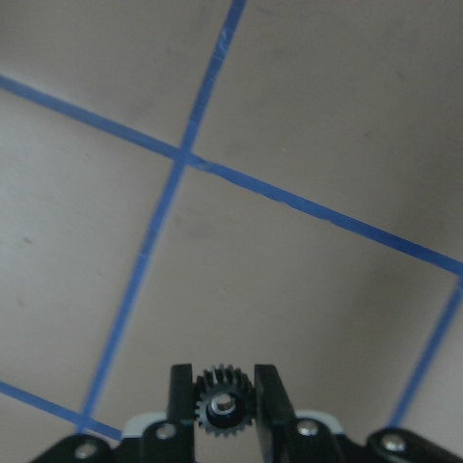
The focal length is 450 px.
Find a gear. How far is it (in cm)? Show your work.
Position in the image: (225, 404)
Endpoints: (224, 367), (224, 435)
Size in pixels = 435 - 367 = 68 px
Physical size ≈ 2.0 cm
Distance = focal length * physical size / size in pixels = 450 * 2.0 / 68 = 13.2 cm
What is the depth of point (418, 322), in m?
0.355
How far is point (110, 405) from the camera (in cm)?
38.3
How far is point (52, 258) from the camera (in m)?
0.367
